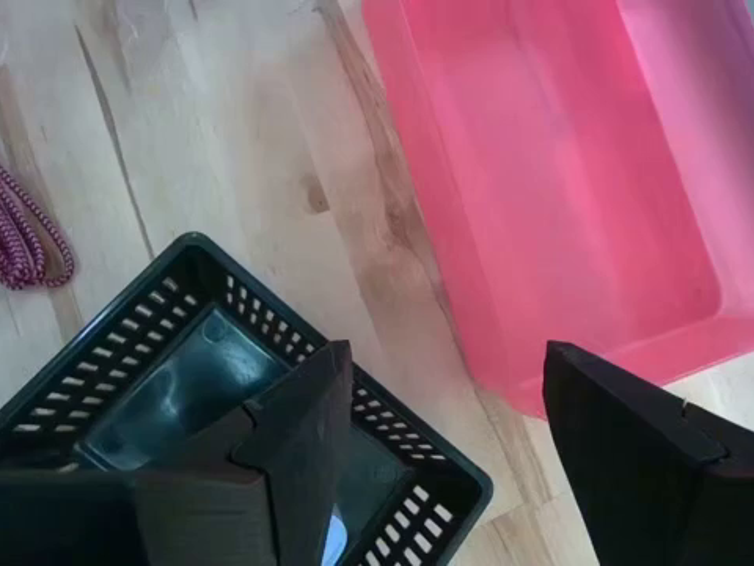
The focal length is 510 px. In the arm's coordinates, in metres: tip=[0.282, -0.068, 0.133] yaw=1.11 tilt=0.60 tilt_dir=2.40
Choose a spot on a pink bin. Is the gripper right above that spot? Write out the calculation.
Pink bin: pixel (629, 225)
Going straight down, the gripper lands at: (375, 381)
Error right in the picture: about 0.148 m
Error up in the picture: about 0.090 m
Picture right, in the arm's axes = (cos(yaw), sin(yaw)) = (cos(1.11), sin(1.11)) = (0.445, 0.896)
Picture up, in the arm's axes = (-sin(yaw), cos(yaw)) = (-0.896, 0.445)
Move = error right * picture right + error up * picture up = 0.148 * (0.445, 0.896) + 0.090 * (-0.896, 0.445) = (-0.015, 0.173) m
New position = tip + move = (0.282, -0.068) + (-0.015, 0.173) = (0.267, 0.105) m
Length of the move = sqrt((-0.015)^2 + 0.173^2) = 0.174 m
Lined up (within 0.02 m)? 0.174 >= 0.02, so no
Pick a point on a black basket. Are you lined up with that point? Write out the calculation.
Black basket: pixel (417, 489)
Going straight down, the gripper lands at: (375, 381)
Error right in the picture: about 0.019 m
Error up in the picture: about -0.049 m
Picture right, in the arm's axes = (cos(yaw), sin(yaw)) = (cos(1.11), sin(1.11)) = (0.445, 0.896)
Picture up, in the arm's axes = (-sin(yaw), cos(yaw)) = (-0.896, 0.445)
Move = error right * picture right + error up * picture up = 0.019 * (0.445, 0.896) + (-0.049) * (-0.896, 0.445) = (0.052, -0.005) m
New position = tip + move = (0.282, -0.068) + (0.052, -0.005) = (0.334, -0.073) m
Length of the move = sqrt(0.052^2 + (-0.005)^2) = 0.052 m
Lined up (within 0.02 m)? 0.052 >= 0.02, so no
